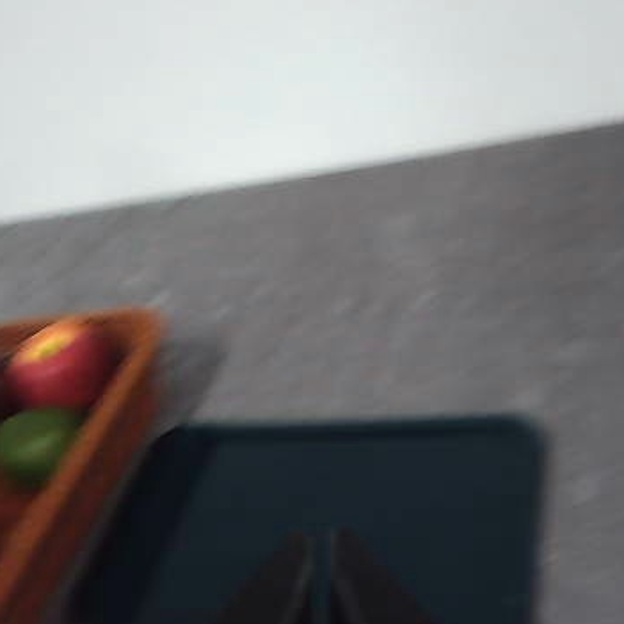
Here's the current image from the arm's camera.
Query: Left or right: which way must the jaws travel to line up with the green fruit at 27,447?
Result: left
Query: How far from the camera would you say the green fruit at 27,447 is (centimeters)? A rough figure will do.
Result: 52cm
